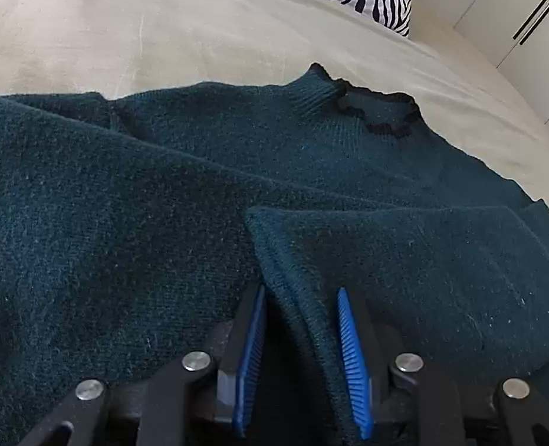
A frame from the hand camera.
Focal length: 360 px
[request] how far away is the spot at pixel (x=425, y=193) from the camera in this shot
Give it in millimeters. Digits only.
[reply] 244
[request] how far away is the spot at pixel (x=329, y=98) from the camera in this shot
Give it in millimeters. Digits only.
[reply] 234
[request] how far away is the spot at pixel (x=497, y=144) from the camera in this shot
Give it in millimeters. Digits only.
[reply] 435
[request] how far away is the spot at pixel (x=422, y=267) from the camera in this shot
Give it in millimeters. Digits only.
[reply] 159
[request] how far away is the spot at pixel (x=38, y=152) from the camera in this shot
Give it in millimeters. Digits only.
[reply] 106
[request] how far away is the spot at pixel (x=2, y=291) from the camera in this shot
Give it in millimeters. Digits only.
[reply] 81
